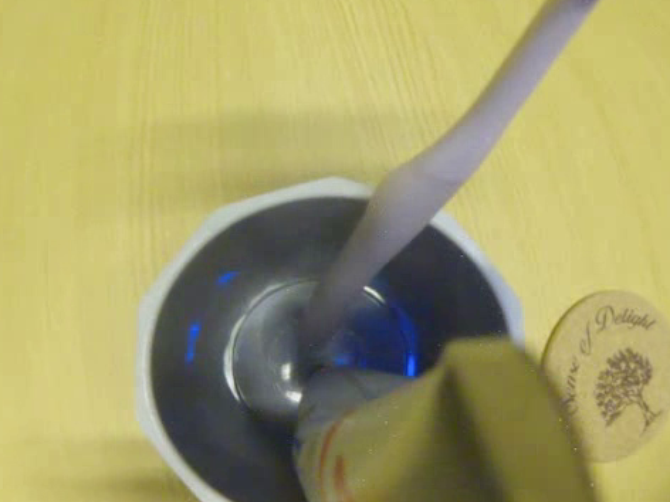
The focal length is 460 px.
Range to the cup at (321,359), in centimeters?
Approximately 14.8 centimeters
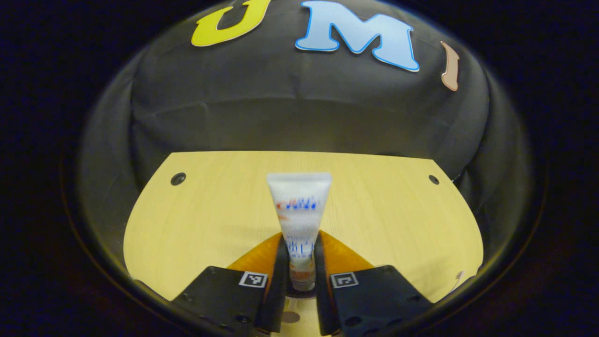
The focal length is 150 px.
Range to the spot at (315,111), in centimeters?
Approximately 41.6 centimeters
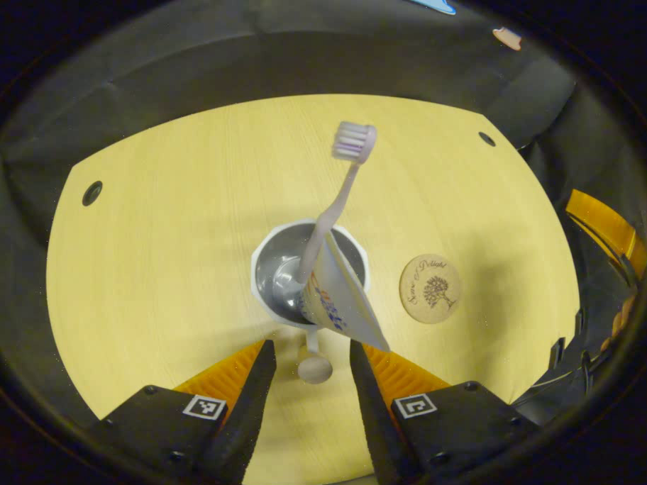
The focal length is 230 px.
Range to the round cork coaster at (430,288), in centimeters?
Approximately 26.3 centimeters
